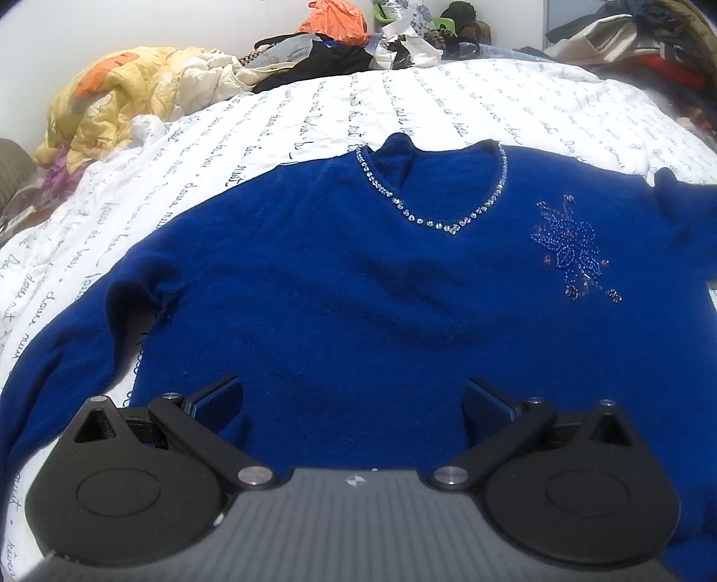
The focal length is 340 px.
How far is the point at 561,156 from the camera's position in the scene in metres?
0.284

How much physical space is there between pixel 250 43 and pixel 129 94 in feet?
4.829

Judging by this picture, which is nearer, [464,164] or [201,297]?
[201,297]

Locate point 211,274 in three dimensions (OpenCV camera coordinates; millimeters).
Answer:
(-105, -19, 232)

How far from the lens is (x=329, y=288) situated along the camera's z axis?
0.205m

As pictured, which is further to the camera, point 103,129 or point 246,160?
point 103,129

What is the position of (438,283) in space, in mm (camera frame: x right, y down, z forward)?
(51, -10, 196)

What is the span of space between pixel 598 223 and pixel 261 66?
0.955 metres

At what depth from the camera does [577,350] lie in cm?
15.2

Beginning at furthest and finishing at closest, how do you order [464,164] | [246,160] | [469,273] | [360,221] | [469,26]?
[469,26]
[246,160]
[464,164]
[360,221]
[469,273]

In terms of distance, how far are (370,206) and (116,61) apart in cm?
90.0

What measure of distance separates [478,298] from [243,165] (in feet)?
1.015

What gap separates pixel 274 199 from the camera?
0.929 feet

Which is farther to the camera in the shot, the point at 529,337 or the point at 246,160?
the point at 246,160

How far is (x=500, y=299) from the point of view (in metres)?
0.182

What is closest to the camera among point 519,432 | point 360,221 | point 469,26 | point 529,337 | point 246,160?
point 519,432

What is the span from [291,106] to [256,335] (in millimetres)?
465

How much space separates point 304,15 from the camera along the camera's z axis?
5.194 feet

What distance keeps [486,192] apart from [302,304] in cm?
17.8

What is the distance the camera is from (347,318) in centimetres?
19.0

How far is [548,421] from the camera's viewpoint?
7.8cm

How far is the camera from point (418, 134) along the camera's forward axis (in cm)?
34.8

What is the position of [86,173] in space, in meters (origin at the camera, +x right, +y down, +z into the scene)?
(-0.556, -0.263, 0.492)
